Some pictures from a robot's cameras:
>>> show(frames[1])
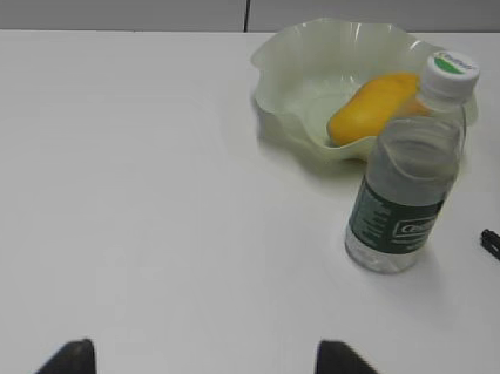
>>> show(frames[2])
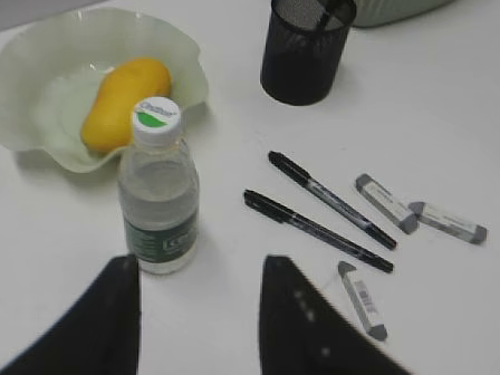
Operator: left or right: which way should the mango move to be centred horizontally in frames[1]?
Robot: left
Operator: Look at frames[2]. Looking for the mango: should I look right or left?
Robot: left
